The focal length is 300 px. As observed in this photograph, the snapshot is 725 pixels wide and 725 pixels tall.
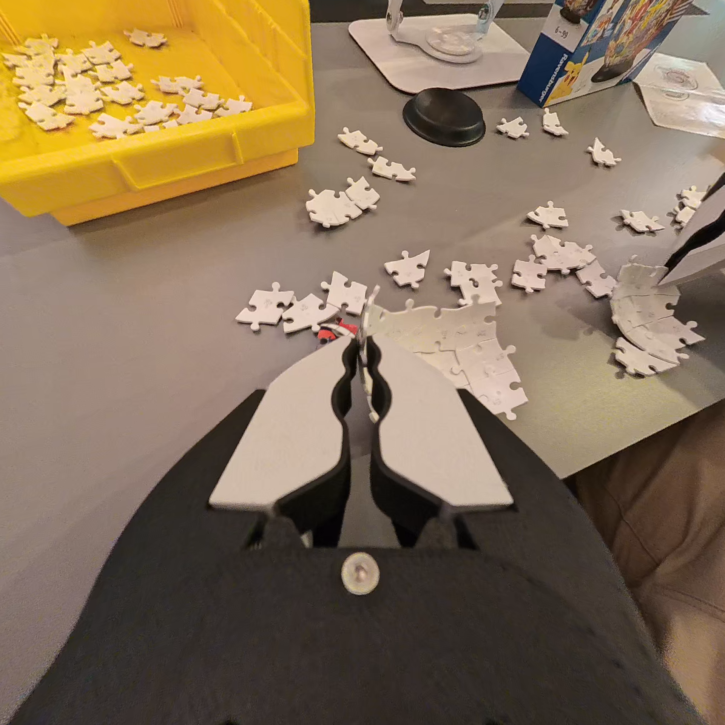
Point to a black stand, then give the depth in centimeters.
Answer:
(443, 118), 31.2 centimeters

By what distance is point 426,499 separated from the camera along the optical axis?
64 millimetres

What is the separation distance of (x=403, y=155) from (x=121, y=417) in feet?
1.05

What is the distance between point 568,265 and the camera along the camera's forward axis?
25.6cm

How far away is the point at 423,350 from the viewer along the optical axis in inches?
7.57

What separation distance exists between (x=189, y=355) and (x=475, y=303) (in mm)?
184

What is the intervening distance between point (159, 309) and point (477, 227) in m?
0.26

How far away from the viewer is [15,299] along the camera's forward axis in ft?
0.65

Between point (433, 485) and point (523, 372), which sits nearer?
point (433, 485)

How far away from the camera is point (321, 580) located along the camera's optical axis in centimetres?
4.8

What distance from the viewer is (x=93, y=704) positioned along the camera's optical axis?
0.122 ft

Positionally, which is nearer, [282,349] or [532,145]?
[282,349]

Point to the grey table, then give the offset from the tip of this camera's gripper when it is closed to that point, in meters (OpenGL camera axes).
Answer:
(157, 313), offset (-0.137, 0.022, -0.060)

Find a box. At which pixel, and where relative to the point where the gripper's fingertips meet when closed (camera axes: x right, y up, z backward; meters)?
(588,51), offset (0.243, 0.325, -0.184)

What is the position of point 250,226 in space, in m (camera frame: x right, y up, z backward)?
(-0.089, 0.108, -0.242)

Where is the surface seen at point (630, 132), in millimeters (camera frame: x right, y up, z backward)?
(320, 275, -364)

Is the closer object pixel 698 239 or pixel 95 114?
pixel 698 239

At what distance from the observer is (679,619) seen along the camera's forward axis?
0.19m

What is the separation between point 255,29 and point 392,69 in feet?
0.60

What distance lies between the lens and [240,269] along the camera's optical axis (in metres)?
0.22

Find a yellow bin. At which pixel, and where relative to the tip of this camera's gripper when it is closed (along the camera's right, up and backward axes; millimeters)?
[157,157], offset (-135, 125, -57)
